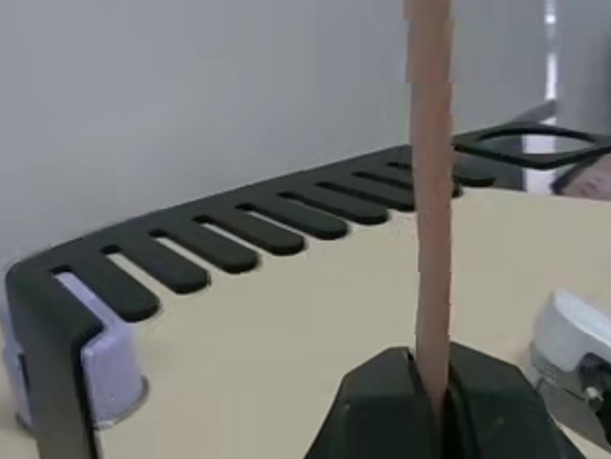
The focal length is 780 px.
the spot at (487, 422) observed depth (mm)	70
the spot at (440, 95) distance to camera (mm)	69
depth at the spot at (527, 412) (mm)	72
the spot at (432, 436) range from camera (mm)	71
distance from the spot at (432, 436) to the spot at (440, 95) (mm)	31
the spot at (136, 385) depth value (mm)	467
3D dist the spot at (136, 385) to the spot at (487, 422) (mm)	421
